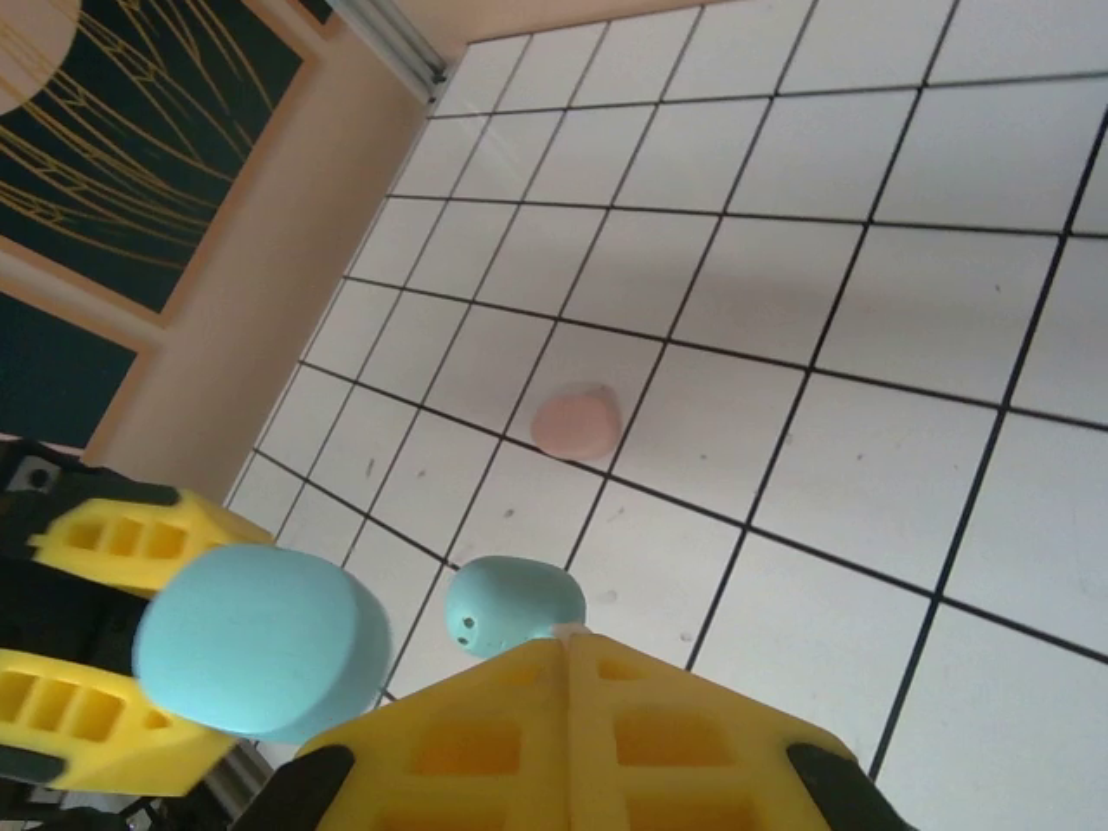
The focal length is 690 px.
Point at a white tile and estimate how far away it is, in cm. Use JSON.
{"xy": [875, 466], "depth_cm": 35.9}
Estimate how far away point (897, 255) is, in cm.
39.5
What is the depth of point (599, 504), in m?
0.444
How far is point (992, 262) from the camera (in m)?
0.365
